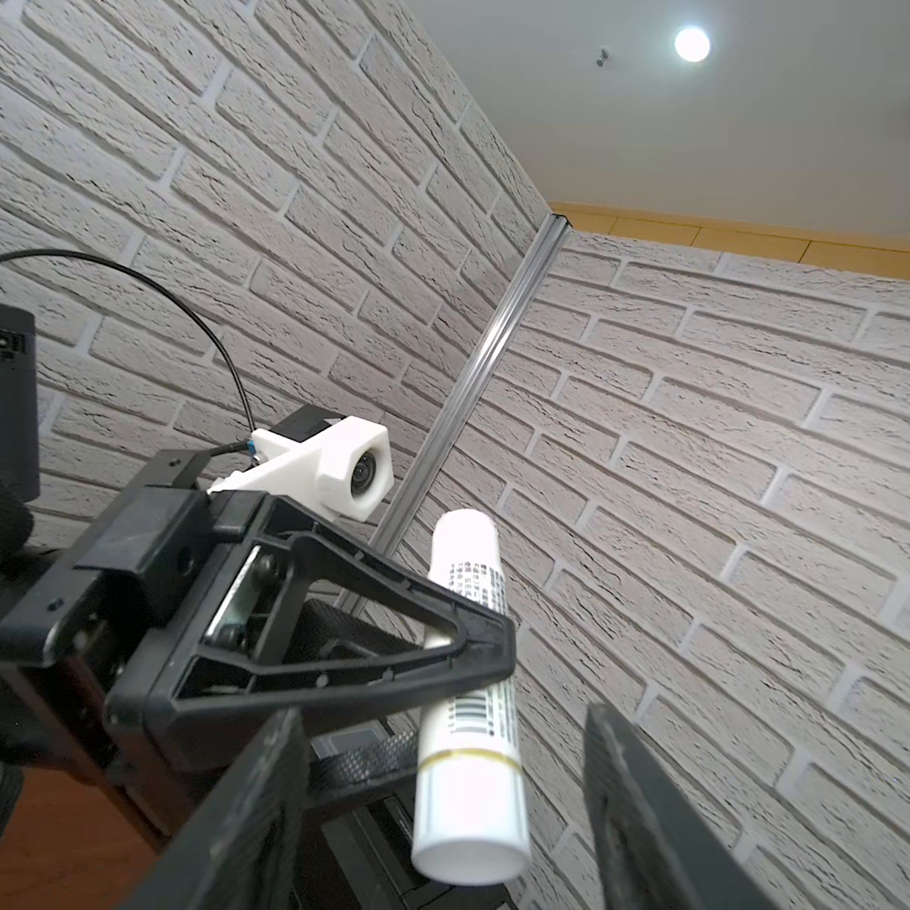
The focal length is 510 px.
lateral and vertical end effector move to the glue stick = 0.4 centimeters to the right, 2.7 centimeters down
